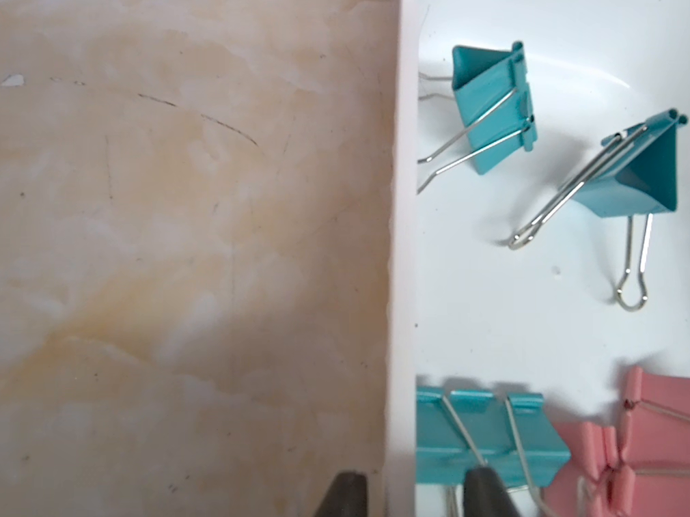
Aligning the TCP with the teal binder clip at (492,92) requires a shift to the right.
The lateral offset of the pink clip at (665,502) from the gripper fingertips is 8 cm to the right.
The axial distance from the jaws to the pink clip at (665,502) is 3 cm.
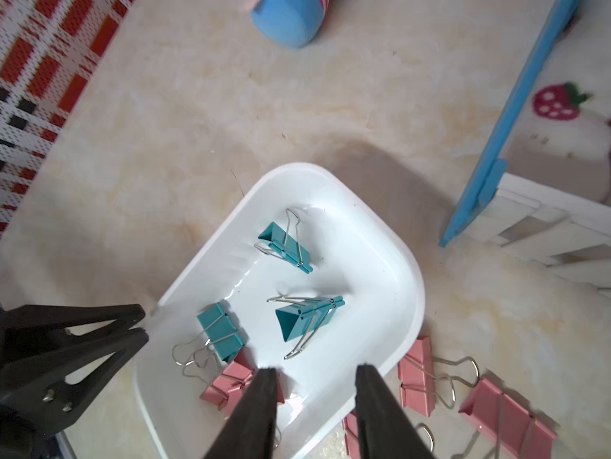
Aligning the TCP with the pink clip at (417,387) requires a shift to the right.
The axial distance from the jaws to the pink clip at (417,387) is 7 cm.
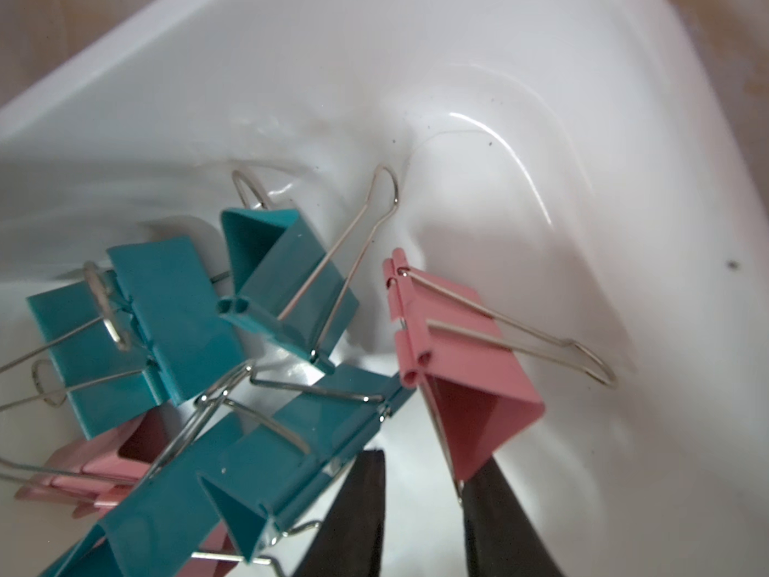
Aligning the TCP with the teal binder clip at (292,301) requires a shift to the left.
